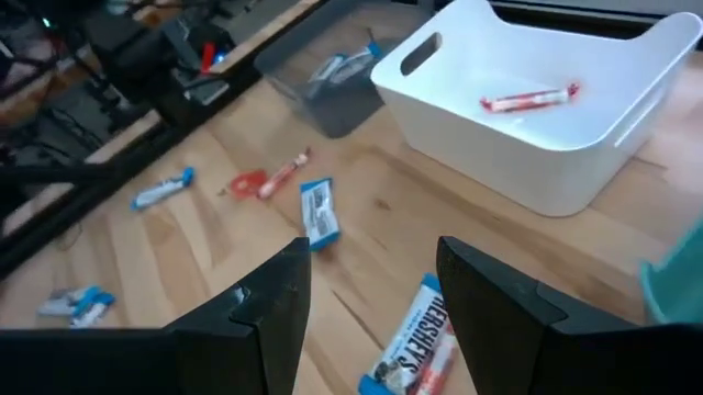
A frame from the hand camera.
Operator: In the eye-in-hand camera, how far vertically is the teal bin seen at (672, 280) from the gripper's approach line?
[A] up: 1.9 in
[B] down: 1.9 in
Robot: B
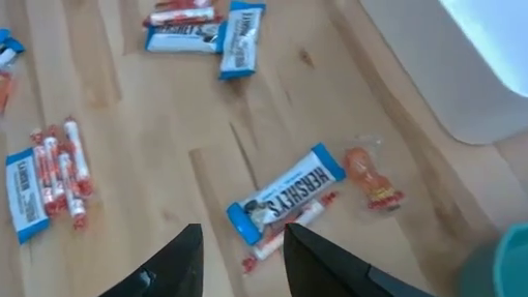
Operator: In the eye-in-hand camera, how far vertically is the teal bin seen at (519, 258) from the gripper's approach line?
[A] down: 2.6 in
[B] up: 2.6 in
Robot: A
